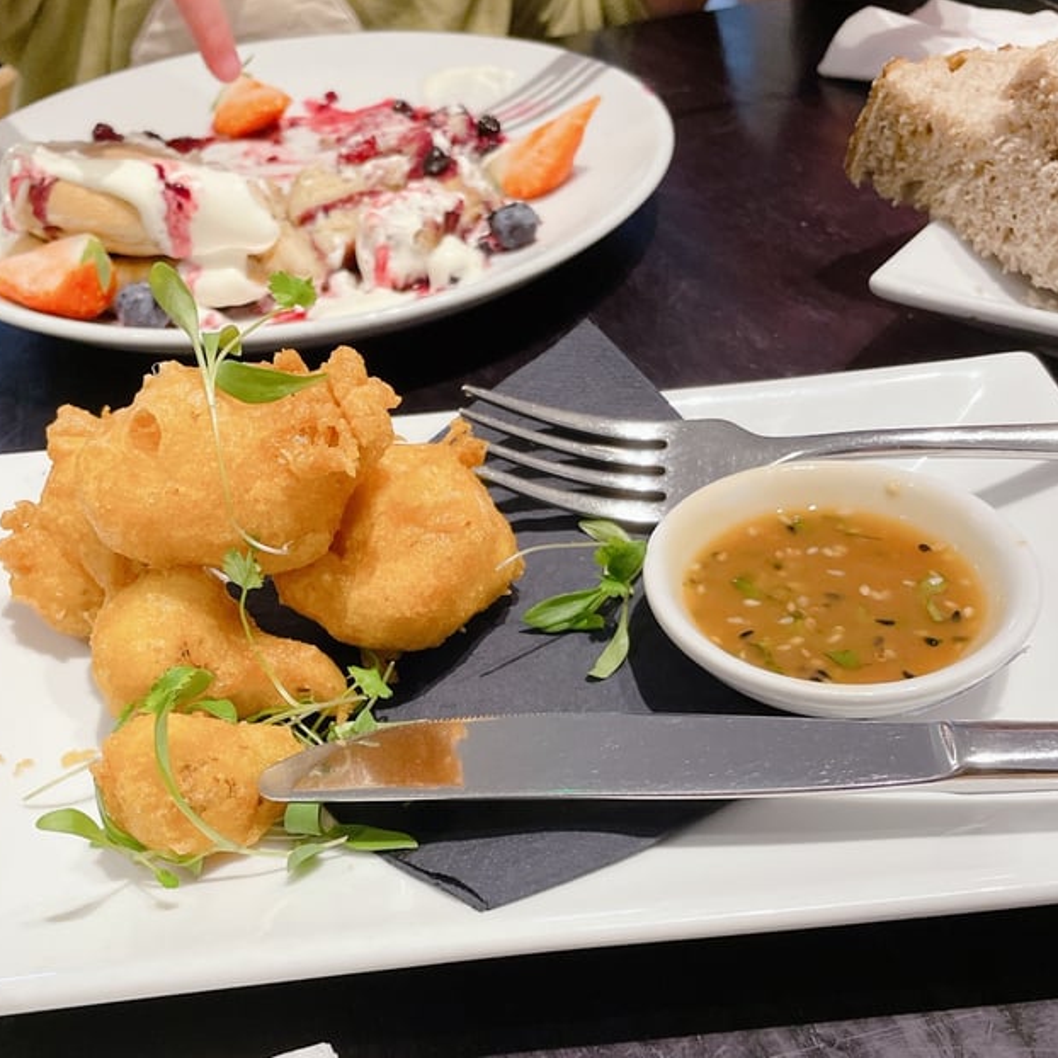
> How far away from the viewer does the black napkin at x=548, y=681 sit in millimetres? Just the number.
432
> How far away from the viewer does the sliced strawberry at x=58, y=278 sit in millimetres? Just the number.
588
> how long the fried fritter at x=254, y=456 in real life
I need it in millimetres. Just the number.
70
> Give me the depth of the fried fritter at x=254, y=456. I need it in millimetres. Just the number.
411
